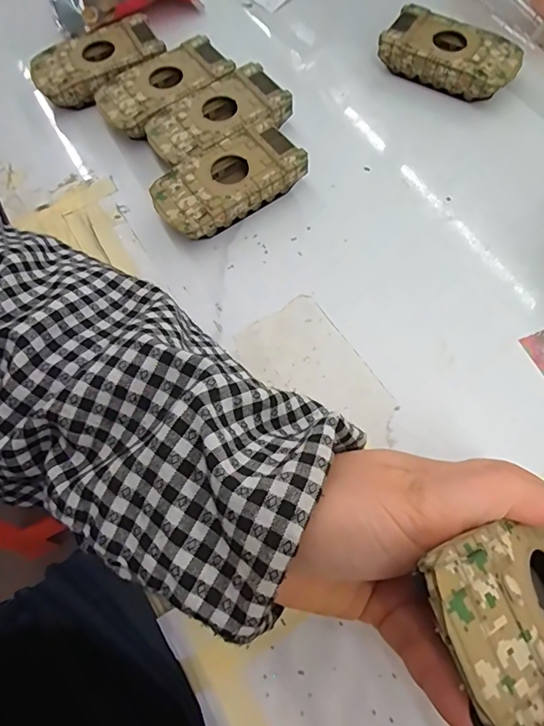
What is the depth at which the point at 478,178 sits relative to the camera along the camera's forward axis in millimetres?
313

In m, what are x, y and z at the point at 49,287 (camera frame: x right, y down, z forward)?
(-0.109, -0.037, 0.224)

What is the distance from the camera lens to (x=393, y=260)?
0.290m

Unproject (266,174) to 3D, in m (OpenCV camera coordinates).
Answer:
(-0.003, -0.119, 0.289)

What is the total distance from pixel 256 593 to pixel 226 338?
159mm

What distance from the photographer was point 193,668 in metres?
0.211

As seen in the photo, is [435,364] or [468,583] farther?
[435,364]

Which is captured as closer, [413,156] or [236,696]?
[236,696]

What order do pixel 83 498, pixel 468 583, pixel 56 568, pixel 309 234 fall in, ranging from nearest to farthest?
1. pixel 468 583
2. pixel 83 498
3. pixel 309 234
4. pixel 56 568

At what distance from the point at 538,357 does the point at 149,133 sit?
0.937 feet

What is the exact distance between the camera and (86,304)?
221 millimetres

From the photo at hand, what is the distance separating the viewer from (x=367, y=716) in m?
0.199

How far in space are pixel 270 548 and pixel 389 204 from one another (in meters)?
0.244

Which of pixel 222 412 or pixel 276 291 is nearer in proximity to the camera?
pixel 222 412

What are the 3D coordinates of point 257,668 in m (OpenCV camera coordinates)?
(-0.007, 0.137, 0.204)

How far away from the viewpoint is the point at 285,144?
0.965ft

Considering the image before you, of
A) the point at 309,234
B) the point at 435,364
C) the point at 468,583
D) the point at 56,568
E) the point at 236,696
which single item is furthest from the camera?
the point at 56,568

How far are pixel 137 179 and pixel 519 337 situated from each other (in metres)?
0.270

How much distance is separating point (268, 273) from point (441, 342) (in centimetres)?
11.3

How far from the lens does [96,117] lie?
0.349 m

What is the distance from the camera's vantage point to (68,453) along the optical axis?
0.184m

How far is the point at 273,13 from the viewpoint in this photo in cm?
39.0

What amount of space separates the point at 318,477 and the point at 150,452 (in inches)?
2.29
